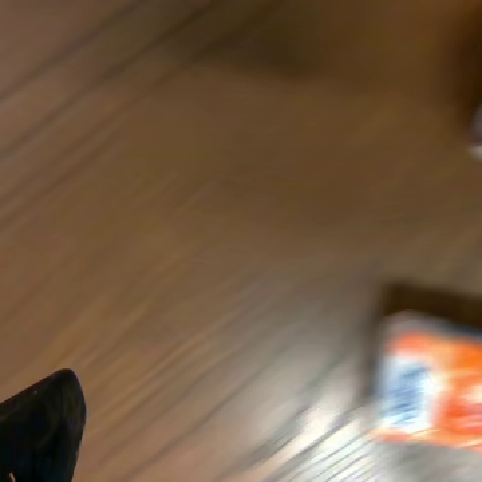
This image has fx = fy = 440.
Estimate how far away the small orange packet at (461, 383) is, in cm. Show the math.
Real size ≈ 5.2 cm
Edges: (450, 446), (471, 330)
Apparent size = √((471 - 450)² + (446 - 330)²) = 118 px
Depth = focal length · real size / apparent size = 440 · 5.2 / 118 = 19.4 cm
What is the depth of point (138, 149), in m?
0.213
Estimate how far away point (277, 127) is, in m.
0.207
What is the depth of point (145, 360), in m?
0.228
